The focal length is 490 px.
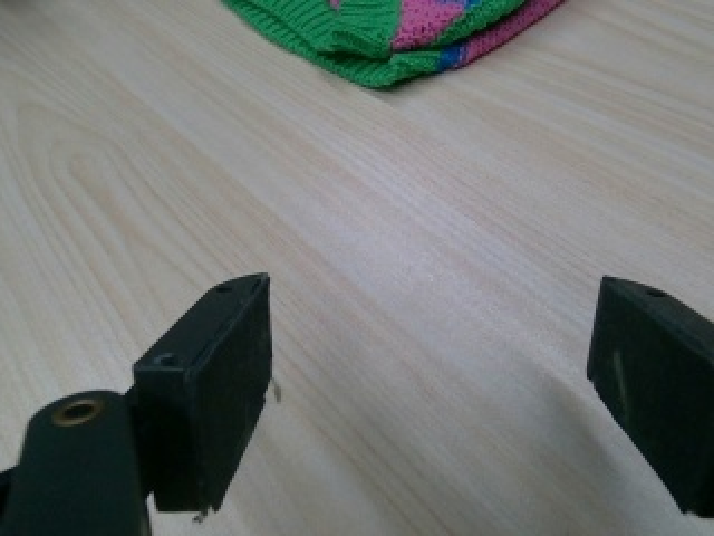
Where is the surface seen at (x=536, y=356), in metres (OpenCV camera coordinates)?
(0.045, 0.022, 0.119)

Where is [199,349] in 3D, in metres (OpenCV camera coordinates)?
(-0.022, 0.011, 0.068)

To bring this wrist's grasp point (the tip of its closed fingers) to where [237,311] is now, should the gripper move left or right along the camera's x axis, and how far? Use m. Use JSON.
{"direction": "left", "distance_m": 0.034}

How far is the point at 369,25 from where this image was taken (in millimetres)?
180

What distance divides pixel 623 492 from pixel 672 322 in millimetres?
50

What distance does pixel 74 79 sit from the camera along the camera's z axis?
0.223 meters

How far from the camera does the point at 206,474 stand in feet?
0.220

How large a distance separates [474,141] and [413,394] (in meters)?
0.088

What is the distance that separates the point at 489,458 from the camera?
0.109 metres

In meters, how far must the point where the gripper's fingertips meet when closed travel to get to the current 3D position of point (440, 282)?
0.025

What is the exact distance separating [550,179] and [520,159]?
12 millimetres

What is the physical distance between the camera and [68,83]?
0.222 metres

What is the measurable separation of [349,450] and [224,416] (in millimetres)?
51

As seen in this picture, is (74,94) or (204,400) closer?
(204,400)

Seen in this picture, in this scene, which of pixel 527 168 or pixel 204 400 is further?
pixel 527 168

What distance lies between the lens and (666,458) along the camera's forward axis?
0.232 ft

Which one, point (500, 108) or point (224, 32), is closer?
point (500, 108)

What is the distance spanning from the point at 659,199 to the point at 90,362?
0.561 feet

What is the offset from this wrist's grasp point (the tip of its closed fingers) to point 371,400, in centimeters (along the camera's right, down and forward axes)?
(-1.1, 2.7, 0.9)

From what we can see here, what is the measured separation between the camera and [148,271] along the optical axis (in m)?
0.156

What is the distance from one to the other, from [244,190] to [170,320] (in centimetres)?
5.0

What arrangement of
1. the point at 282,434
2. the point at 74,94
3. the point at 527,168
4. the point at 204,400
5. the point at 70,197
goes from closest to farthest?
the point at 204,400
the point at 282,434
the point at 527,168
the point at 70,197
the point at 74,94

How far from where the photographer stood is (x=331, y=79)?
0.629 feet

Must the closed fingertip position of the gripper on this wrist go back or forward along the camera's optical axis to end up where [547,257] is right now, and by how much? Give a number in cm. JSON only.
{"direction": "forward", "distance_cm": 2.1}

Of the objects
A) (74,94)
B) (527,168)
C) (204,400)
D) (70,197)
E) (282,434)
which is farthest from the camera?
(74,94)

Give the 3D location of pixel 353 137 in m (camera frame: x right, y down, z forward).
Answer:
(-0.001, -0.046, 0.172)

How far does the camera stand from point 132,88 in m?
0.212
